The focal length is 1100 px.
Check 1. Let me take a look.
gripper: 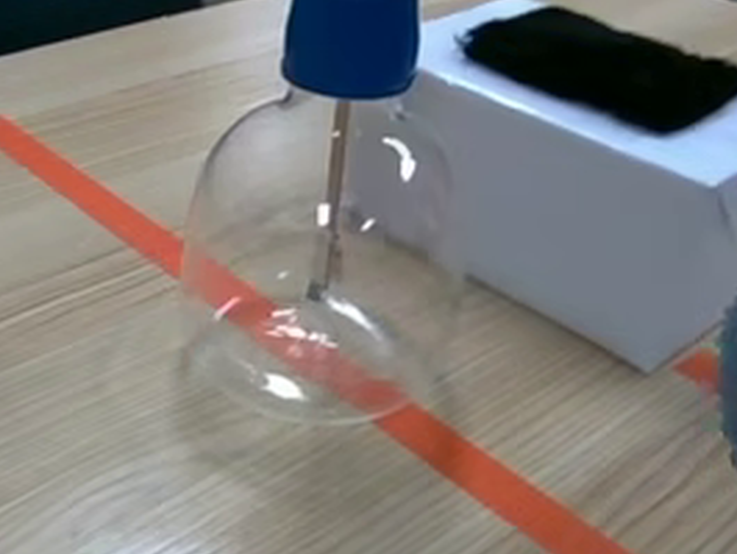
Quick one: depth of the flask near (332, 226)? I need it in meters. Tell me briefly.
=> About 0.328 metres from the camera.
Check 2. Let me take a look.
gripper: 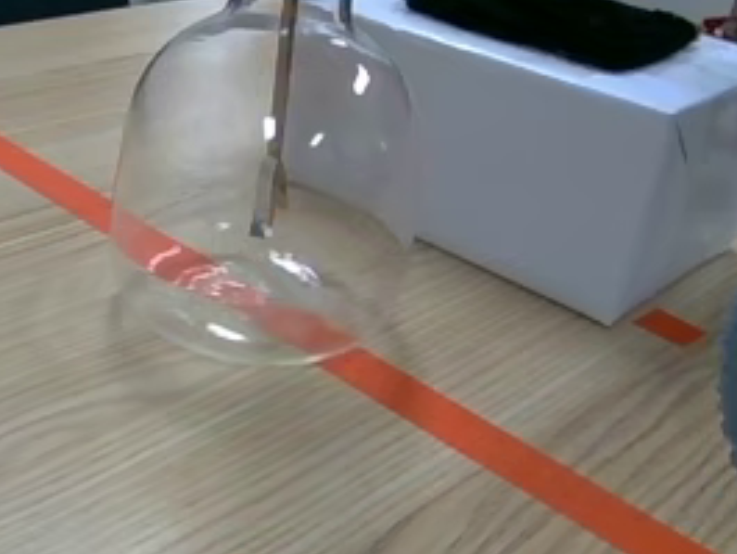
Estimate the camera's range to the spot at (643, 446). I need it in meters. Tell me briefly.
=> I'd estimate 0.334 metres.
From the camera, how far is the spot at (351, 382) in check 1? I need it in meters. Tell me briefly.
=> It's 0.352 metres away.
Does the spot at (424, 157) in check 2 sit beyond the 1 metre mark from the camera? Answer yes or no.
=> no
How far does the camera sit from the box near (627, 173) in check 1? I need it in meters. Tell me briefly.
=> I'd estimate 0.395 metres.
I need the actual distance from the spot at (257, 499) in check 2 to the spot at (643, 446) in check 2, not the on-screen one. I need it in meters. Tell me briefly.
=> That's roughly 0.122 metres.
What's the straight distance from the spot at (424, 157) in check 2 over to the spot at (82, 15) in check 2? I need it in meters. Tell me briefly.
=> Somewhere around 0.328 metres.
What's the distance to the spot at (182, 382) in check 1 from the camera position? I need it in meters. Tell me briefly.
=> Somewhere near 0.370 metres.
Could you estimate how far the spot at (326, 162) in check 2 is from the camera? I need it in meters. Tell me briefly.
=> The spot at (326, 162) in check 2 sits about 0.307 metres away.
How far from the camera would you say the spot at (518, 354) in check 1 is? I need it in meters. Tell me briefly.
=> The camera is 0.417 metres from the spot at (518, 354) in check 1.
